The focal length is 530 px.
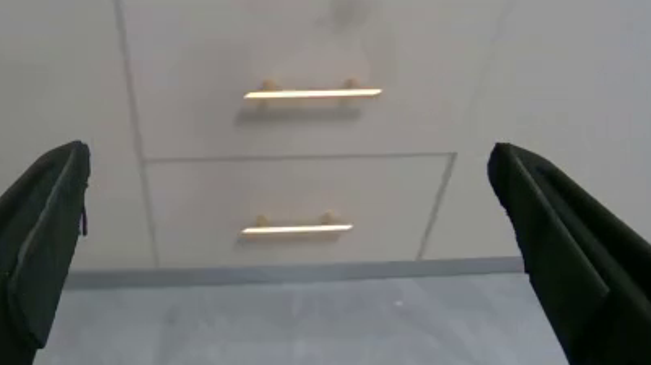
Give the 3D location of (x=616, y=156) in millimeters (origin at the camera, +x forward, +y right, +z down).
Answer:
(843, 421, -39)

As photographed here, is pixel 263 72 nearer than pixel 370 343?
Yes

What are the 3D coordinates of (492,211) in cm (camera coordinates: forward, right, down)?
(87.5, 25.6, 4.5)

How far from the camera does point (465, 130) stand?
0.744 metres

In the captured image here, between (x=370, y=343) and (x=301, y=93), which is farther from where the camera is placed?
(x=370, y=343)

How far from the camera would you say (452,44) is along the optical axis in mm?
645

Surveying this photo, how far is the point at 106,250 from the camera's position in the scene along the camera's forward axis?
76.8 centimetres

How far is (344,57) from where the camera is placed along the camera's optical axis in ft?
2.050

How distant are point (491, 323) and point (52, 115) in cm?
76.7

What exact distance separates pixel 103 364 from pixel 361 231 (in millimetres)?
439

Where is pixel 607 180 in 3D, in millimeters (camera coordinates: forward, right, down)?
(879, 427, -3)

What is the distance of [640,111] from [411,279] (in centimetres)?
43.2

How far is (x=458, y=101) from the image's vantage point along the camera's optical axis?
2.322ft

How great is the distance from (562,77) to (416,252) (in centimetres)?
35.5

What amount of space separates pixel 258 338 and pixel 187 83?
1.430 ft

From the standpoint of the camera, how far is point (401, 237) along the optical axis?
2.888 ft

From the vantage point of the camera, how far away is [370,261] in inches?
36.78

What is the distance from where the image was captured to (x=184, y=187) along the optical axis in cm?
71.3

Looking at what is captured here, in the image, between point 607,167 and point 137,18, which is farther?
point 607,167

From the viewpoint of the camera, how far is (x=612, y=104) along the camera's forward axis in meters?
0.767

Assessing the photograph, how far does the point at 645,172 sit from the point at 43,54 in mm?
870
